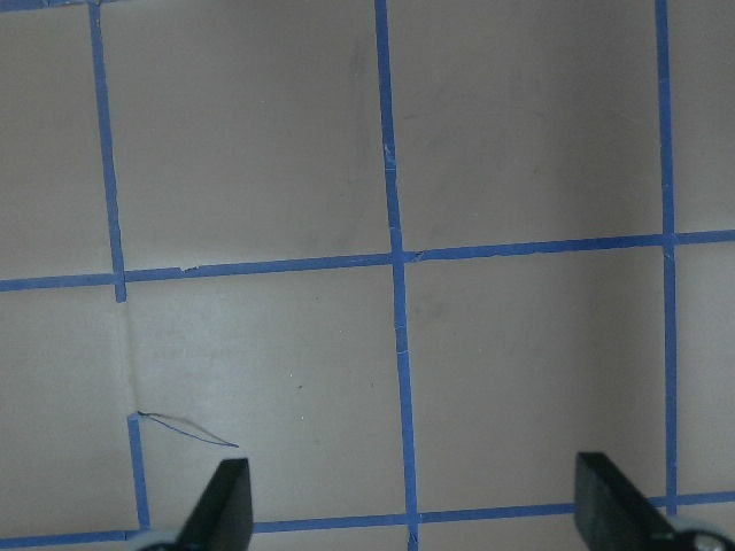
Prompt: How far is the spot at pixel x=432, y=247 beyond the spot at pixel x=595, y=517 as seen from the camera? Answer in a sentence.
Response: The spot at pixel x=432, y=247 sits deeper in the scene than the spot at pixel x=595, y=517, by 13.3 inches.

Prompt: Depth reading at the spot at pixel x=423, y=488? Answer in a sentence.
Response: From where the picture was taken, the spot at pixel x=423, y=488 is about 19.3 inches away.

Prompt: What's the distance from my viewpoint to the spot at pixel x=177, y=214? Answer in a sentence.
Response: The depth of the spot at pixel x=177, y=214 is 18.4 inches.

Prompt: Guess how far the spot at pixel x=227, y=245 is from the lens. Answer in a sentence.
Response: The estimated depth of the spot at pixel x=227, y=245 from the camera is 18.5 inches.

Prompt: need distance the spot at pixel x=423, y=488 to the spot at pixel x=227, y=245
Answer in a sentence.
Response: The actual distance between the spot at pixel x=423, y=488 and the spot at pixel x=227, y=245 is close to 11.1 inches.

Prompt: What's the depth of the spot at pixel x=332, y=123 in this frame? Answer in a sentence.
Response: The image puts the spot at pixel x=332, y=123 at a depth of 18.1 inches.

